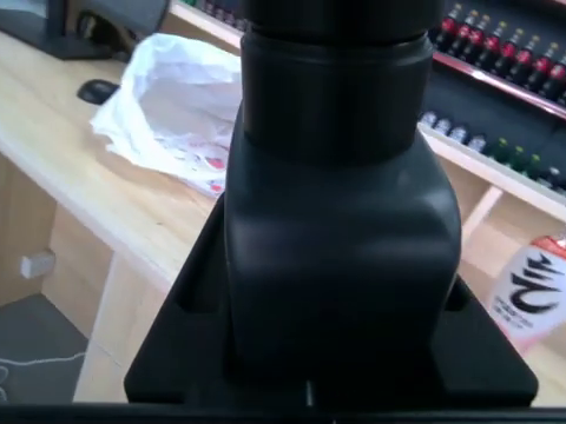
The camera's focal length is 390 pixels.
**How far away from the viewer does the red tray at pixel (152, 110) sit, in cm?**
I don't see the red tray anywhere in the frame.

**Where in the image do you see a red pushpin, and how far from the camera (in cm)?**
The camera can't see the red pushpin from here.

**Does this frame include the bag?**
Yep

